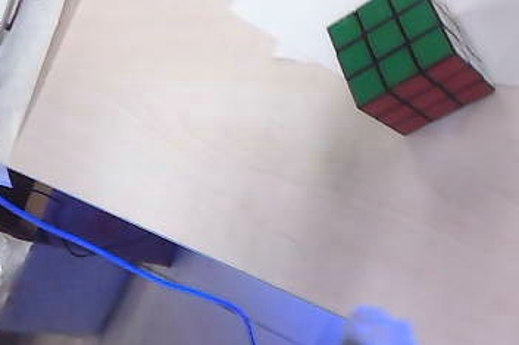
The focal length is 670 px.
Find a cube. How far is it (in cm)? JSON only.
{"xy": [410, 66], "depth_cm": 34.3}
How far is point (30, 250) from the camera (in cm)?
130.2
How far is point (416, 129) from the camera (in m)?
0.39
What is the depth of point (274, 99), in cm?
46.9
